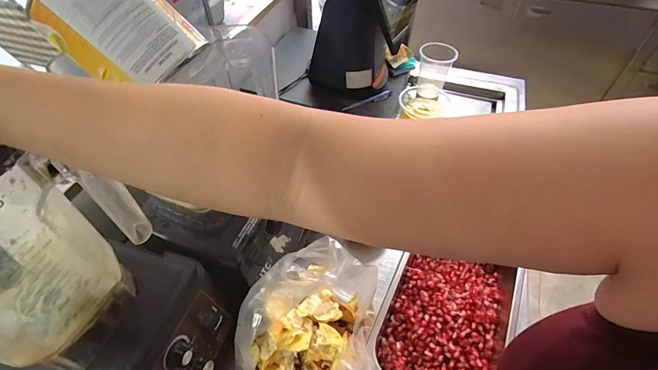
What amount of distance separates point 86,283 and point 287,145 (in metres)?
0.258

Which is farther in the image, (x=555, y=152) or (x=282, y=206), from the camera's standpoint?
(x=282, y=206)

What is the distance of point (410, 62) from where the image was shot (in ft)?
2.905

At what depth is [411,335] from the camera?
19.26 inches

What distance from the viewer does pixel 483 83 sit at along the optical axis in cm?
97.5

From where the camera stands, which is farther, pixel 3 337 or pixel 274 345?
pixel 274 345

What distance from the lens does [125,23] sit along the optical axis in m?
0.279

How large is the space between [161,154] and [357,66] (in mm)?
620

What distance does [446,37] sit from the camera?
161.3 centimetres

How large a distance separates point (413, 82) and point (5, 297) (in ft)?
3.190

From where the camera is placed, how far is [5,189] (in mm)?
233

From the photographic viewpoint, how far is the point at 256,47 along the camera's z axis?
1.253ft

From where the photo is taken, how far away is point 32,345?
28.1cm

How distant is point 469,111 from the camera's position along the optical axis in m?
0.978

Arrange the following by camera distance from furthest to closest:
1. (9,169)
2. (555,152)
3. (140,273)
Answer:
(140,273), (9,169), (555,152)

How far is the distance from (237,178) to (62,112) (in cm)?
10.4

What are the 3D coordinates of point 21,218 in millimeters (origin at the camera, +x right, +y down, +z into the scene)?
(-224, 24, 246)

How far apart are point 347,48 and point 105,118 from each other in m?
0.609

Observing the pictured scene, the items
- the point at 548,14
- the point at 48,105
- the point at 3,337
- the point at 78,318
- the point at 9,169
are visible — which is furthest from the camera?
the point at 548,14

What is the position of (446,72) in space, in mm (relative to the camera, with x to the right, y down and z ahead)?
(337, -321, 969)

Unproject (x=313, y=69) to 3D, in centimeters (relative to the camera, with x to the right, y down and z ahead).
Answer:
(-3.6, -26.7, 78.4)

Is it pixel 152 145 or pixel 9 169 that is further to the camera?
pixel 9 169

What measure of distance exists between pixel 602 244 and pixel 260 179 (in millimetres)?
178
